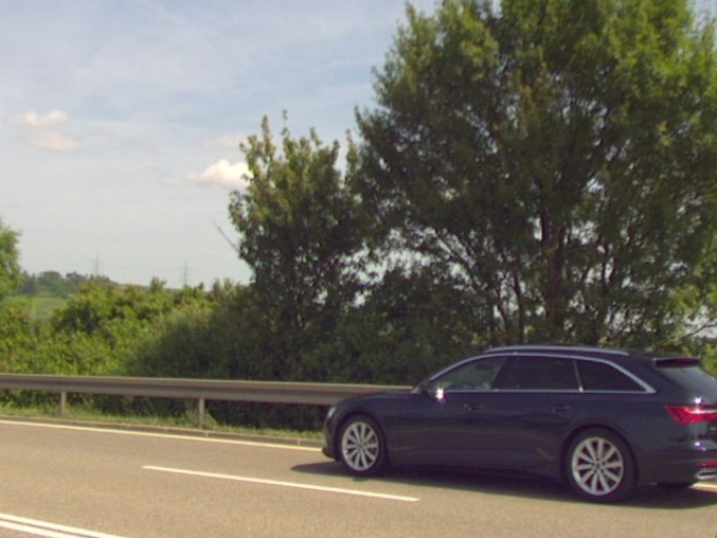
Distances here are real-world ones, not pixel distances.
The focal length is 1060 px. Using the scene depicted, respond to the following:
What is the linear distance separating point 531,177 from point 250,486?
744 cm

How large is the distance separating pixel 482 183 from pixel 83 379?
1100cm

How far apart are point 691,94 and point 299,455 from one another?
7.62 m

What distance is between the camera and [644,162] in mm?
16139

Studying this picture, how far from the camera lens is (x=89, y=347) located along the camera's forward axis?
24185 mm

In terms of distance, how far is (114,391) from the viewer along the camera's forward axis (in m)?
19.1

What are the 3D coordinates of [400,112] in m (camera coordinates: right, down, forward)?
(0.70, -2.52, 17.80)

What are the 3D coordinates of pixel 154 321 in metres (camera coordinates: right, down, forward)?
(-4.75, 1.19, 24.42)

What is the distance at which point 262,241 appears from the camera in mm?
20420

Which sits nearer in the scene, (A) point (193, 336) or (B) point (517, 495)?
(B) point (517, 495)

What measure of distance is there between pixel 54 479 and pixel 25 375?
565 inches

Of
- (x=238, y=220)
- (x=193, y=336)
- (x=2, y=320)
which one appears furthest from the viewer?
(x=2, y=320)

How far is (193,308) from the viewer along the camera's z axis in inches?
987

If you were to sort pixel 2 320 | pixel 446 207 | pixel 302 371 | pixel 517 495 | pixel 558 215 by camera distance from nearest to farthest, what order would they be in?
1. pixel 517 495
2. pixel 558 215
3. pixel 446 207
4. pixel 302 371
5. pixel 2 320

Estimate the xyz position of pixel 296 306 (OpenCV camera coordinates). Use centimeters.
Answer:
(-125, 72, 2100)

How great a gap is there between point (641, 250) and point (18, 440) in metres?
10.4

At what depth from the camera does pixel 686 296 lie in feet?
51.8

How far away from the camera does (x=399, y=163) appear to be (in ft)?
61.9

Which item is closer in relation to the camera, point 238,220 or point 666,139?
point 666,139

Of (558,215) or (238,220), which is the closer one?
(558,215)

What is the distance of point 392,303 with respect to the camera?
60.4ft

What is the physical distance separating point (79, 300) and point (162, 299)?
7.03 ft

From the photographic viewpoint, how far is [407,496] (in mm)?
10356
